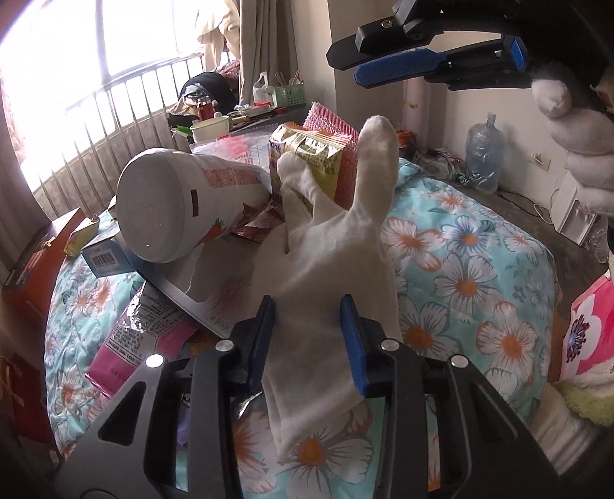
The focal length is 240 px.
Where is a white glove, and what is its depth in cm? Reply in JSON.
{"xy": [322, 257], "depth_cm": 12.4}
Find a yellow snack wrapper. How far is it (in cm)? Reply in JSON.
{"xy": [321, 147], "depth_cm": 14.1}
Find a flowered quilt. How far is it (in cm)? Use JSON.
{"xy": [476, 283], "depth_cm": 16.4}
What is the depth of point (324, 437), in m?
0.103
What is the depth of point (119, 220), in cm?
10.8
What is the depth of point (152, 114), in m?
1.532
